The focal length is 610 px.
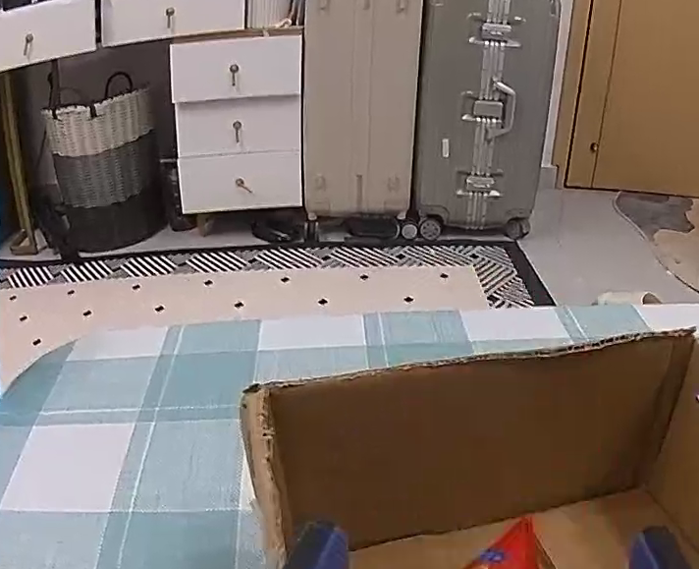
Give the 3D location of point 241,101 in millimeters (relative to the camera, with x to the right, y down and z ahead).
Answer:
(-335, -539, 1721)

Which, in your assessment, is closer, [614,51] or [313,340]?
[313,340]

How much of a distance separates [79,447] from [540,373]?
317mm

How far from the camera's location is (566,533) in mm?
283

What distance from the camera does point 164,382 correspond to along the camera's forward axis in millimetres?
453

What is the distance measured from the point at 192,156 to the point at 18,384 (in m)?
1.453

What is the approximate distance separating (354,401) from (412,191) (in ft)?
5.278

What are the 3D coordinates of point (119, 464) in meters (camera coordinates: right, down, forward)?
(-0.160, 0.112, 0.374)

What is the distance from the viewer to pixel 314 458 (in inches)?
10.02

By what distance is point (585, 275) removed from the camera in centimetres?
163.7

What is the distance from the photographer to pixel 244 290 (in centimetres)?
161.9

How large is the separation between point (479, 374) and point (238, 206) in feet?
5.558

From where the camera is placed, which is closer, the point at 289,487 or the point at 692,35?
the point at 289,487

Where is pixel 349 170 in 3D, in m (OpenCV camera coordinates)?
(-0.006, -0.333, 1.758)

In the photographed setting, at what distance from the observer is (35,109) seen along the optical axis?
1828 mm

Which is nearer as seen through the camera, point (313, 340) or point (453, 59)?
point (313, 340)

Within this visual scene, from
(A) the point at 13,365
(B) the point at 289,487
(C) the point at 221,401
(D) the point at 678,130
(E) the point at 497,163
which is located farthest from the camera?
(D) the point at 678,130

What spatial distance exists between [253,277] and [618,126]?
1500 millimetres

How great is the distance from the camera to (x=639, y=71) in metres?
2.042

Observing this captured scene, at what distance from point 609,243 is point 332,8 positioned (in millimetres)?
1145

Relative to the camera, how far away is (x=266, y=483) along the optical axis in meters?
0.195

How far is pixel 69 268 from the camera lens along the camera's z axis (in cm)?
182.0

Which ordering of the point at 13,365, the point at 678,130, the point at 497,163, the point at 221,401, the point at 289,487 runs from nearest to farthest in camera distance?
the point at 289,487 → the point at 221,401 → the point at 13,365 → the point at 497,163 → the point at 678,130
